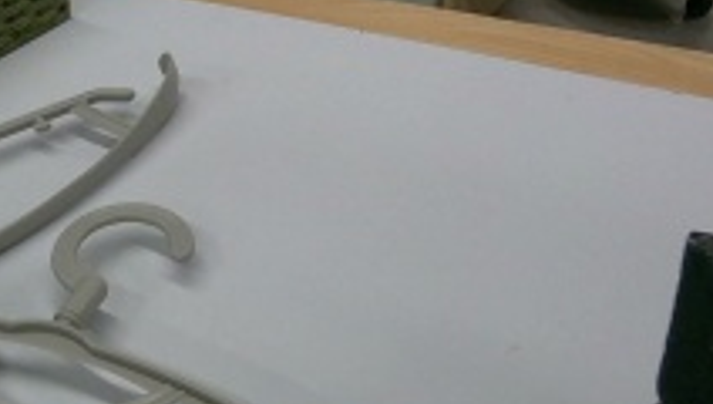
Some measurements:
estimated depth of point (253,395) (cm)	28
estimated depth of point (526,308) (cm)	31
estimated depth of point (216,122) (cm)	43
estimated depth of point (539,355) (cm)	29
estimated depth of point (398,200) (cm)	37
